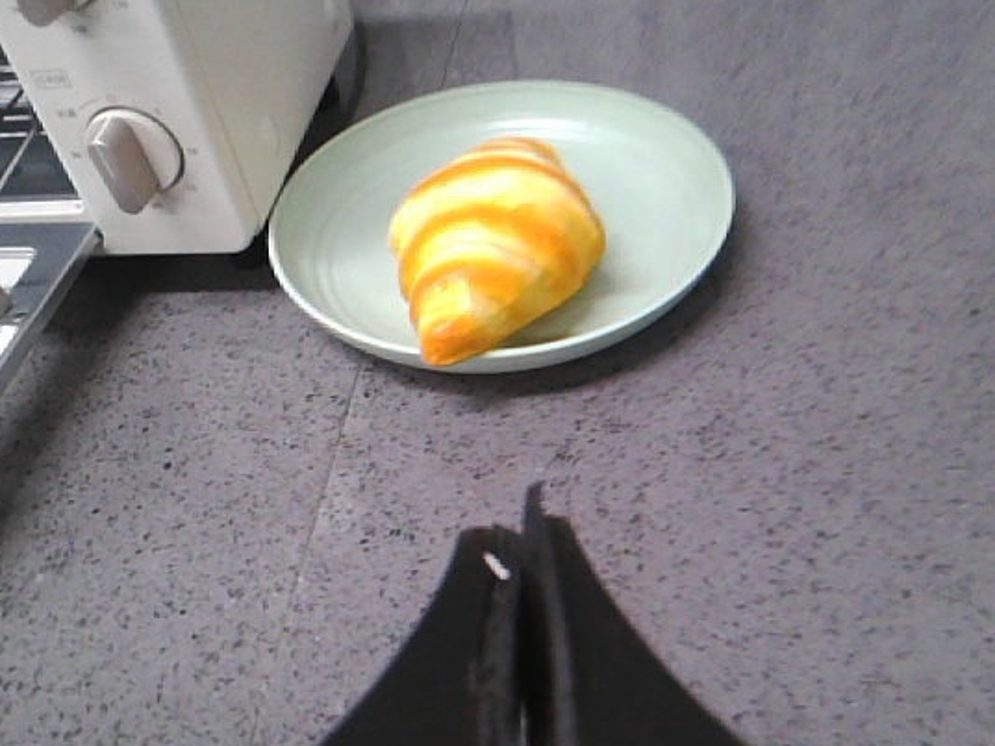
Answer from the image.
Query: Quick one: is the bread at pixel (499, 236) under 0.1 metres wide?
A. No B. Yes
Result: B
